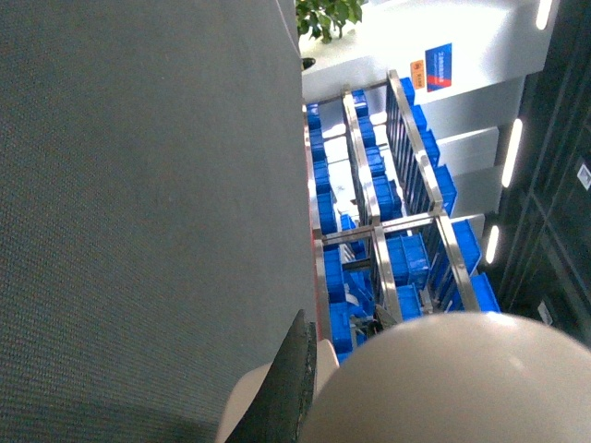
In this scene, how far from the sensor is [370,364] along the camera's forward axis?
0.248 ft

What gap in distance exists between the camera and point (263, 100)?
0.683m

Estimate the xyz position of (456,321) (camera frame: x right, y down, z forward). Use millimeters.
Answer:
(32, 19, 77)

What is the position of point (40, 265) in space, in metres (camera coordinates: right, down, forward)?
(-0.125, 0.017, 0.174)

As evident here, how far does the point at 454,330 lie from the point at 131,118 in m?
0.271

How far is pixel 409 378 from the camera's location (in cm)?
6.8

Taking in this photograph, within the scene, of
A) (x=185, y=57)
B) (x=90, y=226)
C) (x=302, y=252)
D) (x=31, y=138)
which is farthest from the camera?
(x=302, y=252)

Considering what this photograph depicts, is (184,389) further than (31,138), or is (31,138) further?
(184,389)

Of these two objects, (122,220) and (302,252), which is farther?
(302,252)

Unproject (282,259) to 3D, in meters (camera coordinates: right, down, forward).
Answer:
(-0.035, 0.047, 0.562)

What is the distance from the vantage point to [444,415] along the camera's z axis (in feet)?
0.199

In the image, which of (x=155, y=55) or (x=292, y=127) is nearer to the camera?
(x=155, y=55)

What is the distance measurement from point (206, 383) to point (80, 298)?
0.134 m

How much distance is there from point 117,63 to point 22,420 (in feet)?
0.768

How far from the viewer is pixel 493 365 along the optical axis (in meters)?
0.066

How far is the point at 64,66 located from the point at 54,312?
14.3cm

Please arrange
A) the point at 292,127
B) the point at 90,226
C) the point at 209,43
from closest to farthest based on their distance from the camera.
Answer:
the point at 90,226
the point at 209,43
the point at 292,127

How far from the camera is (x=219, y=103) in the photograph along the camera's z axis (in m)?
0.463

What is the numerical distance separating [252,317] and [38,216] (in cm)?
25.8

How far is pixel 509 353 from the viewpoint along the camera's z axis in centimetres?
6.8

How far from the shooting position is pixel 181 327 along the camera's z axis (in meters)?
0.272

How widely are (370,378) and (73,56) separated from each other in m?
0.255

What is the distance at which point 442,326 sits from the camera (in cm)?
7.7
